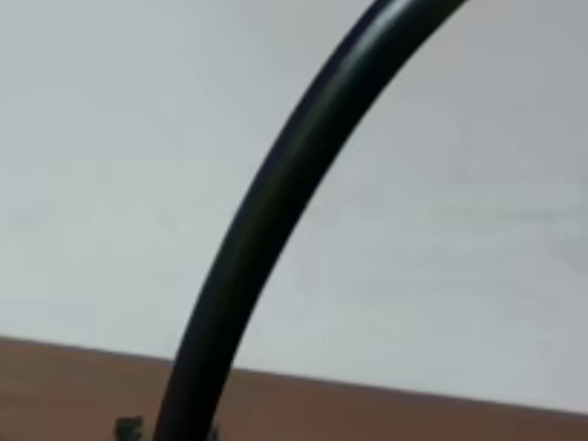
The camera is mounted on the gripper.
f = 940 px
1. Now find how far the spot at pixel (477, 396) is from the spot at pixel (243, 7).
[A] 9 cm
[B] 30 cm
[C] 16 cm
B
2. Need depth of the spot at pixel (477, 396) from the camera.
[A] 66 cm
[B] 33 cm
A
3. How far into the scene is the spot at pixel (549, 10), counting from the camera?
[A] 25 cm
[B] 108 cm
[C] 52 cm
C
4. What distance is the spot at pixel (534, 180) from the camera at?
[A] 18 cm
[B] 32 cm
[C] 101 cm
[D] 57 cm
D
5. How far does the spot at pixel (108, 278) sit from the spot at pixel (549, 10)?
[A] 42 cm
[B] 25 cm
A
